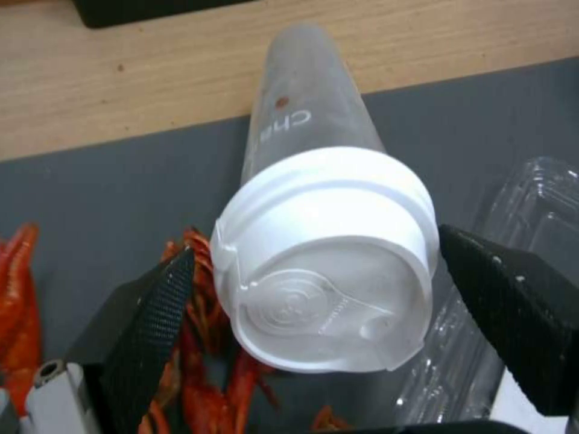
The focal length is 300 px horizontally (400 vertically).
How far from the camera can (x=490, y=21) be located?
29.8 centimetres

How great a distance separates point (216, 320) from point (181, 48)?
0.224 meters

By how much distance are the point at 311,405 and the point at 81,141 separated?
237 mm

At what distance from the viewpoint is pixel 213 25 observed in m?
0.301

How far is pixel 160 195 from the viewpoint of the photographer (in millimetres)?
215

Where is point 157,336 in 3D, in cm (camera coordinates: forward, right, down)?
(9.2, -4.1, 2.7)

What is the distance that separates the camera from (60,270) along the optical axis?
185 millimetres

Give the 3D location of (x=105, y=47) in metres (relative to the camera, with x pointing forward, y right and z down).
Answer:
(0.291, -0.184, -0.130)

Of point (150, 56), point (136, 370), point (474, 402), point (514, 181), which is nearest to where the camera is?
point (136, 370)

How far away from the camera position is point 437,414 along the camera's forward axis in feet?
0.463

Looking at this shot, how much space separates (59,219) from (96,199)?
0.081 ft

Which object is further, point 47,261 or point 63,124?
point 63,124

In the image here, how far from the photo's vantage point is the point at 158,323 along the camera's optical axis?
92 millimetres

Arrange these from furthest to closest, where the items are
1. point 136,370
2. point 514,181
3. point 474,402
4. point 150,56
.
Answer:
point 150,56
point 514,181
point 474,402
point 136,370

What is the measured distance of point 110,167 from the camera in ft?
0.743

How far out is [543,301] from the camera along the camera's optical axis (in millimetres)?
74

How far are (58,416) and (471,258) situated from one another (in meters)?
0.120

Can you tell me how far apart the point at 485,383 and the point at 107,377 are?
6.56 inches

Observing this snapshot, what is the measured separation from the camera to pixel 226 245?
0.106 metres

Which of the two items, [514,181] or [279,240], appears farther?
[514,181]

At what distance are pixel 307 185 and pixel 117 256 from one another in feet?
0.507

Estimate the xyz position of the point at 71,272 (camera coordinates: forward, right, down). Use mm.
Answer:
(185, -138, 25)
